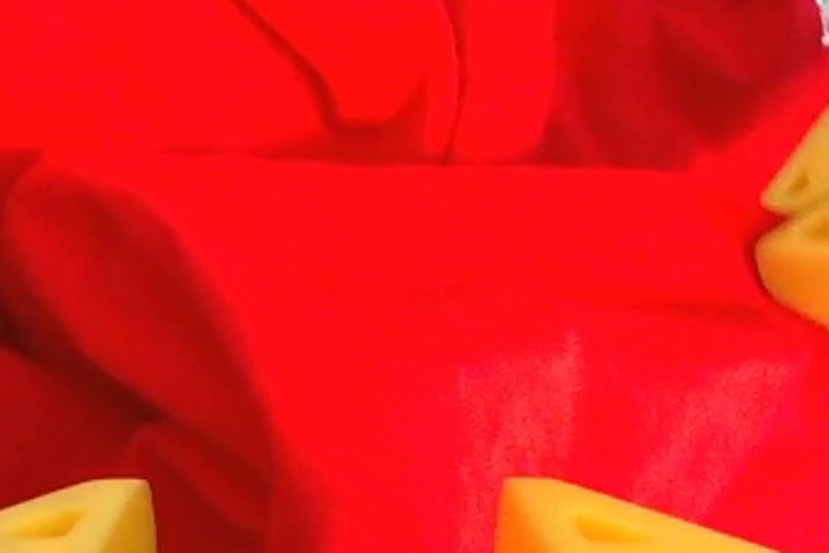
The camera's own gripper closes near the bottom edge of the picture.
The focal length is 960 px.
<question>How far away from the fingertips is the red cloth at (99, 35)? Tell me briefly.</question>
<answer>Looks like 10 centimeters.</answer>
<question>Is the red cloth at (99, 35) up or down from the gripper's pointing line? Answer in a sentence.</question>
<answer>Shift up.</answer>
